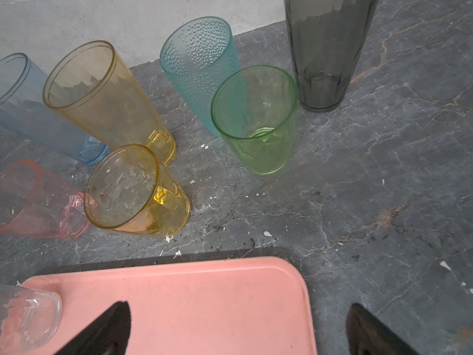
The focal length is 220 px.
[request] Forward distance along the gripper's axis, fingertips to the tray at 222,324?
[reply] Approx. 3 in
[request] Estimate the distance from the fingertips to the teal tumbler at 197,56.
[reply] Approx. 10 in
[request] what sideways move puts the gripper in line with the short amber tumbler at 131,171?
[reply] Left by 5 in
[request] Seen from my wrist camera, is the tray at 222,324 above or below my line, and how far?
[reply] Down by 5 in
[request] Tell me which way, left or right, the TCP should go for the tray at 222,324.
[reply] Left
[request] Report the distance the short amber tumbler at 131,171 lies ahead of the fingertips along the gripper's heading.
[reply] Approx. 7 in
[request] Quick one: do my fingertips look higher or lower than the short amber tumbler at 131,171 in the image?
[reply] Lower
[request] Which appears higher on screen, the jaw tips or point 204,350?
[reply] The jaw tips
